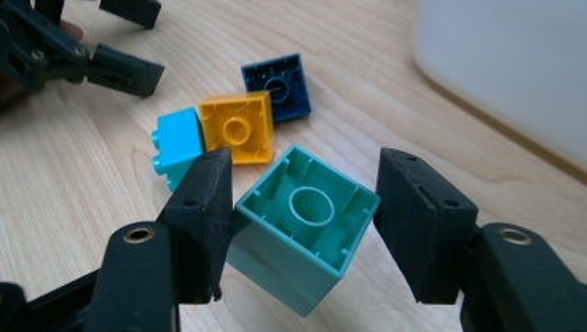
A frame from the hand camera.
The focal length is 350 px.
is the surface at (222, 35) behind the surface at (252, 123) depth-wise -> Yep.
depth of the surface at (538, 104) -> 5.7 inches.
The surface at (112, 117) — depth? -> 8.4 inches.
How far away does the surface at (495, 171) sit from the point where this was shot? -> 6.4 inches.
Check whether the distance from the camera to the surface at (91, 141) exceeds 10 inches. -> Nope.
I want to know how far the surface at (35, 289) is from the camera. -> 6.0 inches.
